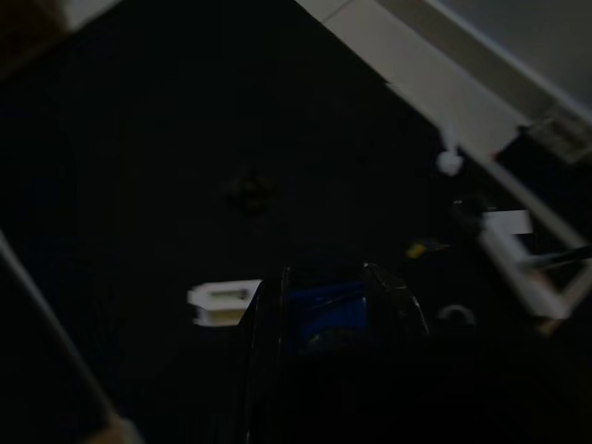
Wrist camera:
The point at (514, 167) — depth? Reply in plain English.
The distance from the camera to the point at (514, 167) is 0.789 m.

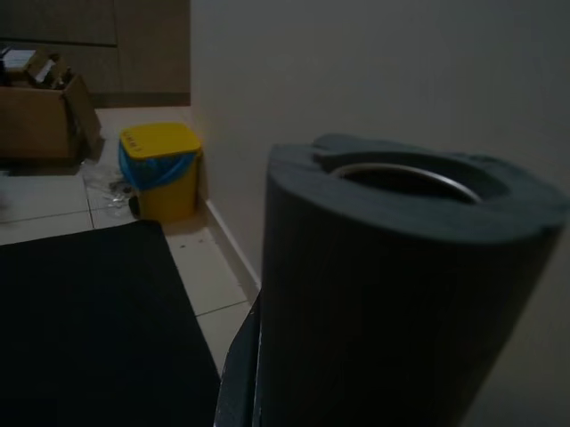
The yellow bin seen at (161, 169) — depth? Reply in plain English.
The distance from the camera to the yellow bin seen at (161, 169) is 1.042 m.

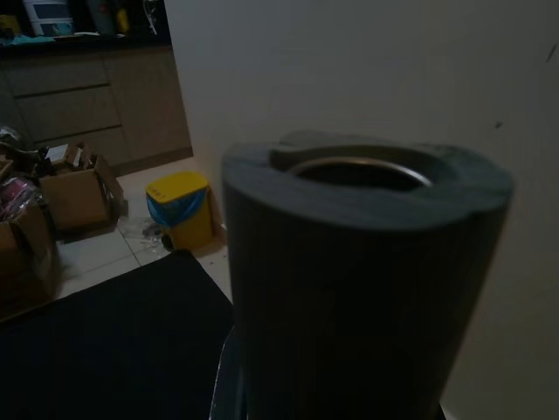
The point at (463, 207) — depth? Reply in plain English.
The distance from the camera to the point at (463, 207) is 0.111 m.

